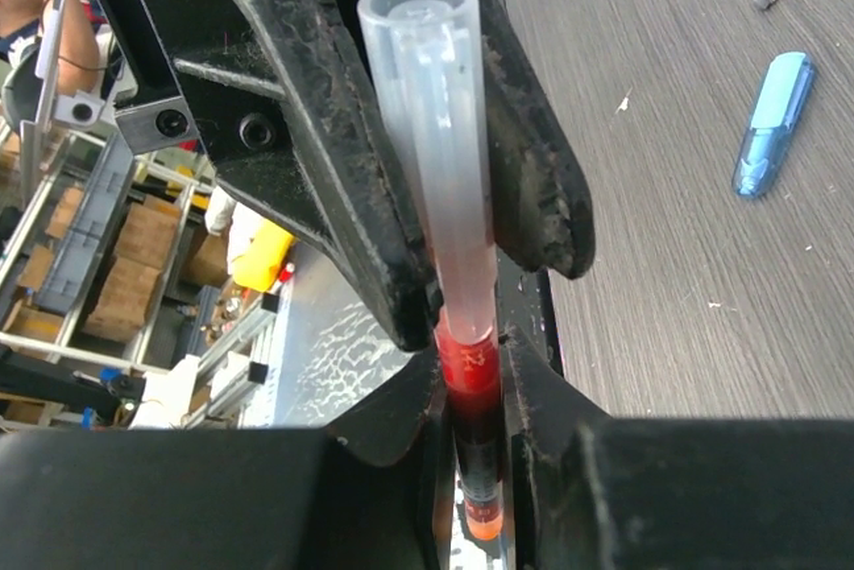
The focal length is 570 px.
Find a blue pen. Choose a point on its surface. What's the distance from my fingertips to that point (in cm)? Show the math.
Where the fingertips would meet: at (477, 329), depth ≈ 14.9 cm
Blue pen: at (788, 81), depth ≈ 32.2 cm
Forward = object depth - fingertip depth = 32.2 - 14.9 = 17.3 cm
Right of the fingertips ≈ 17.4 cm
Down from the fingertips ≈ -12.0 cm
Distance = √(forward² + right² + down²) = √(17.3² + 17.4² + (-12.0)²) = 27.3 cm
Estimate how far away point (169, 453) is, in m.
0.033
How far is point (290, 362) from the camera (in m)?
0.748
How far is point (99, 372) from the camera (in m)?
3.301
